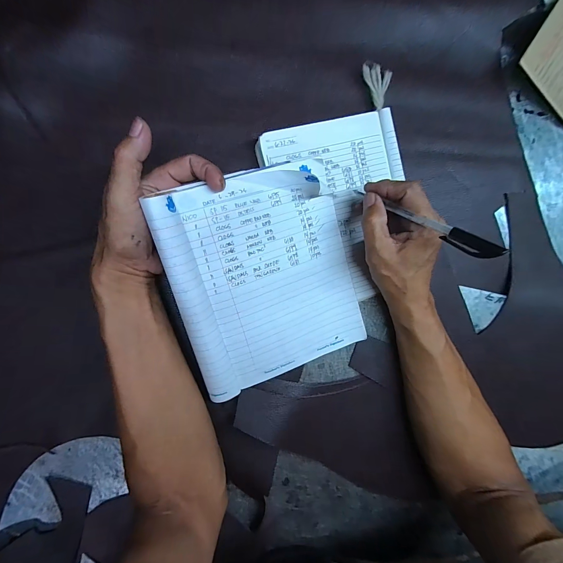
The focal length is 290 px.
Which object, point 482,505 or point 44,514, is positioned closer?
point 482,505

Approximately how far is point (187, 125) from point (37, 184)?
16.1 cm

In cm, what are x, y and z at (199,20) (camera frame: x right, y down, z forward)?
(-8.4, -26.7, 29.9)

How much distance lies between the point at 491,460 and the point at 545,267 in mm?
250

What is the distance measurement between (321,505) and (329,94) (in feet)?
1.57

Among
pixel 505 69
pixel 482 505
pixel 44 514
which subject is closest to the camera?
pixel 482 505

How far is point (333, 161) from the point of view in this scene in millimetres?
321

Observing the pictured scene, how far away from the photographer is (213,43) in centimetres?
30.5

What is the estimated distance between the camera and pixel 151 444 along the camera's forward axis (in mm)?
254

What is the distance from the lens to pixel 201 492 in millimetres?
264

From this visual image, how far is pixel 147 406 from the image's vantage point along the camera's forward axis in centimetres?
25.7

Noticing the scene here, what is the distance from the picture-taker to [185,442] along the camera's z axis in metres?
0.27

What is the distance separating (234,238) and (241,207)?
29 mm

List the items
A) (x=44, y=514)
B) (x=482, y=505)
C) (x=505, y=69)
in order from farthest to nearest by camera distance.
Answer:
(x=505, y=69)
(x=44, y=514)
(x=482, y=505)

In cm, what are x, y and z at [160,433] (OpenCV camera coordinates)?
(-10.7, 13.4, 25.9)

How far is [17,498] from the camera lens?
29.9cm

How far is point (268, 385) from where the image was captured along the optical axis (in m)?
0.33

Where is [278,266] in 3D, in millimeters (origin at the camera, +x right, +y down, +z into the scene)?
(-3, -15, 296)

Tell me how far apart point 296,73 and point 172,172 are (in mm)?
184

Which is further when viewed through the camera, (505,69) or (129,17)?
(505,69)

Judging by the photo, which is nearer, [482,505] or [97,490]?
[482,505]

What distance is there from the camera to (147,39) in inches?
11.56

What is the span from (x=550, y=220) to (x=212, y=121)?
0.43 meters
